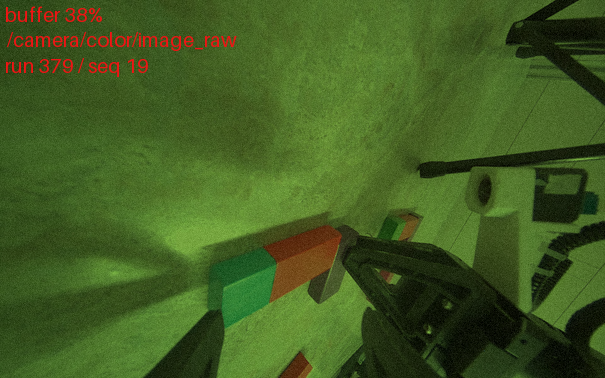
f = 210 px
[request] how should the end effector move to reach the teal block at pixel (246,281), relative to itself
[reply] Left 2.2 centimeters, then up 1.1 centimeters, then forward 1.0 centimeters
